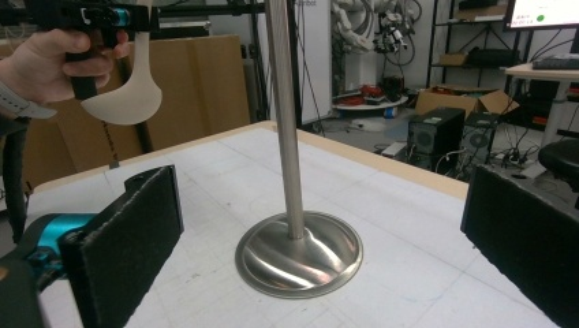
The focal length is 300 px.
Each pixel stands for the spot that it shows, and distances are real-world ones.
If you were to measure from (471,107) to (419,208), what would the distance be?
226.6 centimetres

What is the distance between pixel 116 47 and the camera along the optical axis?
1.073 ft

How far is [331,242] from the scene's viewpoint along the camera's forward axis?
344 mm

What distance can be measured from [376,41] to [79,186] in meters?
3.314

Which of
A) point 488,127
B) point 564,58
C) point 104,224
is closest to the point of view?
point 104,224

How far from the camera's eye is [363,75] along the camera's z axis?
332.8 centimetres

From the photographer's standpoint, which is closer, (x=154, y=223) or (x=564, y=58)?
(x=154, y=223)

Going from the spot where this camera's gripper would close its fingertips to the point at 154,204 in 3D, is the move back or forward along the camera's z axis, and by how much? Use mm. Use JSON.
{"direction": "back", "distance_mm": 32}

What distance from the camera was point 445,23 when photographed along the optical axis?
9.299 feet

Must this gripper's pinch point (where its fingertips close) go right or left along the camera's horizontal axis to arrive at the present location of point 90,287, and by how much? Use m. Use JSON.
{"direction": "left", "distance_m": 0.047}

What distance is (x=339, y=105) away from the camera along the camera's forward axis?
3152 mm

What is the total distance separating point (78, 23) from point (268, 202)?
1.006 ft

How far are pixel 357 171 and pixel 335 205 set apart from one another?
0.387 feet

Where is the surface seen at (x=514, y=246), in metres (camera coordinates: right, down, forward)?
(0.054, 0.020, 0.071)

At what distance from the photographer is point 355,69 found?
3.307 metres

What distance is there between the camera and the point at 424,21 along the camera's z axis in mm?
3160

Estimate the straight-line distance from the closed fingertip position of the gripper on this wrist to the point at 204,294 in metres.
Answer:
0.241

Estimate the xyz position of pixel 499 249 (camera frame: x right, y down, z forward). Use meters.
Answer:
(0.054, 0.022, 0.075)

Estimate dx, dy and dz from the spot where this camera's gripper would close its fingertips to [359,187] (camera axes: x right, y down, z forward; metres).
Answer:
(0.102, 0.032, 0.353)

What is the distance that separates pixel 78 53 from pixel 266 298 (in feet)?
1.055

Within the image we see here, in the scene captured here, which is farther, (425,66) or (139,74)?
(425,66)

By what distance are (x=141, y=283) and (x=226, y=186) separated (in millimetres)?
440

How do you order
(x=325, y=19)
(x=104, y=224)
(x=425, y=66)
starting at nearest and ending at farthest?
(x=104, y=224) → (x=325, y=19) → (x=425, y=66)

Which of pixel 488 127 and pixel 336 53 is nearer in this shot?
pixel 488 127

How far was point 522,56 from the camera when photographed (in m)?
2.555

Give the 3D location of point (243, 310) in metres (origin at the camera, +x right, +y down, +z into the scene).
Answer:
(-0.042, 0.137, 0.274)

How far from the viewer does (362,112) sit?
3259mm
